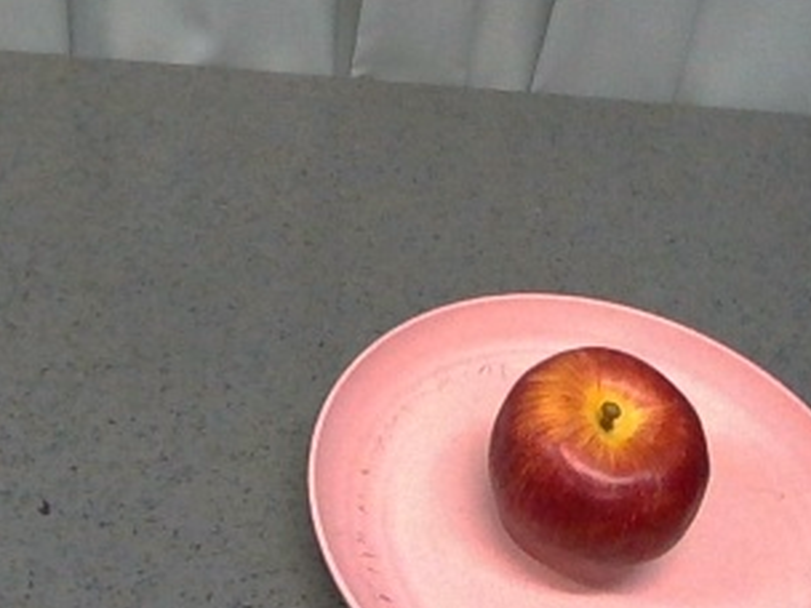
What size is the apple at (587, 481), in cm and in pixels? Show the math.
Physical span ~ 8.3 cm
Edges: (546, 564), (646, 364)
Span in the image = sqrt((646 - 546)**2 + (564 - 364)**2) = 224 px
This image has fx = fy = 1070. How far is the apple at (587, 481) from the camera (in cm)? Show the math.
Depth = focal length * physical span / span in the image = 1070 * 8.3 / 224 = 39.6 cm
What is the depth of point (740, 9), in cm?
71.3
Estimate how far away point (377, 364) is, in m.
0.471
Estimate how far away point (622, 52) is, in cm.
72.6
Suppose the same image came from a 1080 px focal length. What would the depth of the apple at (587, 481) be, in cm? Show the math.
Depth = focal length * physical span / span in the image = 1080 * 8.3 / 224 = 40.0 cm
